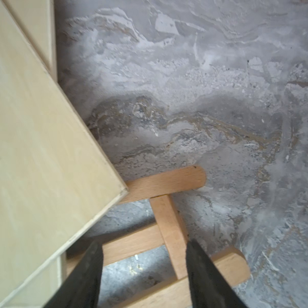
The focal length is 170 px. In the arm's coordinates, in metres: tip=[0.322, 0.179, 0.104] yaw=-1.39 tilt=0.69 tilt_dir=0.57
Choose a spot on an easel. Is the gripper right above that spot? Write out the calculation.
Easel: pixel (171, 226)
Going straight down, the gripper lands at: (166, 226)
Offset right in the picture: about 0.004 m
Offset up in the picture: about 0.000 m
Picture right, in the arm's axes = (cos(yaw), sin(yaw)) = (cos(-1.39), sin(-1.39)) = (0.180, -0.984)
Picture up, in the arm's axes = (-sin(yaw), cos(yaw)) = (0.984, 0.180)
Move = offset right * picture right + offset up * picture up = 0.004 * (0.180, -0.984) + 0.000 * (0.984, 0.180) = (0.001, -0.004) m
Target = tip + move = (0.322, 0.179) + (0.001, -0.004) = (0.323, 0.175) m
Distance to move = sqrt(0.001^2 + (-0.004)^2) = 0.004 m
Lined up (within 0.02 m)? 0.004 < 0.02, so yes
